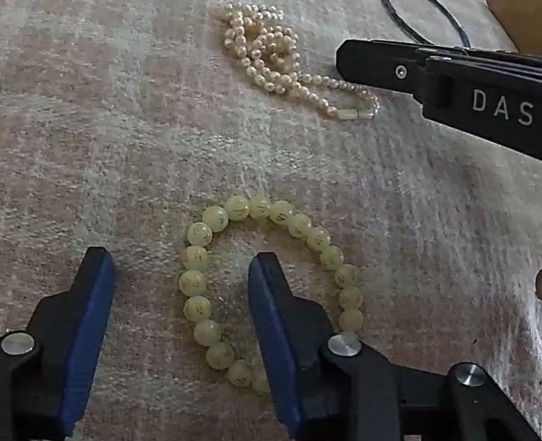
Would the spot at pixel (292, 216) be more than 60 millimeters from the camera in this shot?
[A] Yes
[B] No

A

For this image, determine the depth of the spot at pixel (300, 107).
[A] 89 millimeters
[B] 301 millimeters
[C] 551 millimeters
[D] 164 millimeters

D

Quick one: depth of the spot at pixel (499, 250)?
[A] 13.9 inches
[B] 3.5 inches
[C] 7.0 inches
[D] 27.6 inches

C

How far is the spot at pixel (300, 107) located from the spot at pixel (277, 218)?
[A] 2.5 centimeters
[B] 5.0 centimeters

B

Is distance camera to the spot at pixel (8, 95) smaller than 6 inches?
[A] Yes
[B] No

A

